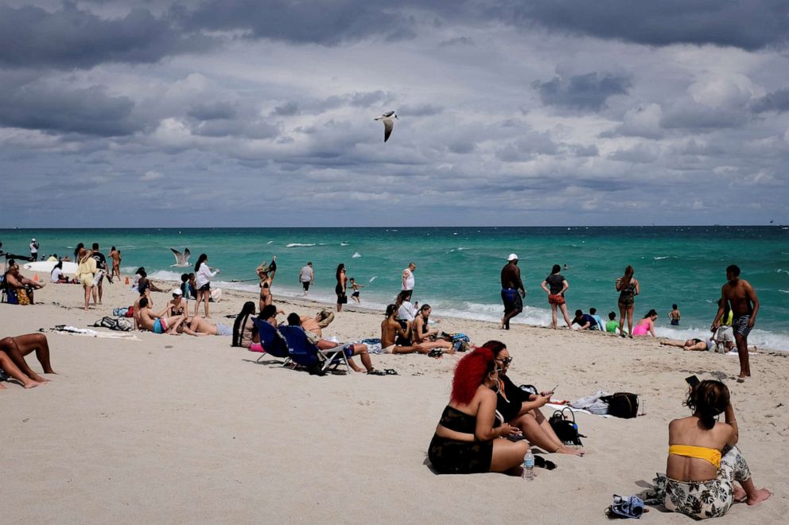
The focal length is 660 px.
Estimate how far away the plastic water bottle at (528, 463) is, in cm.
478.5
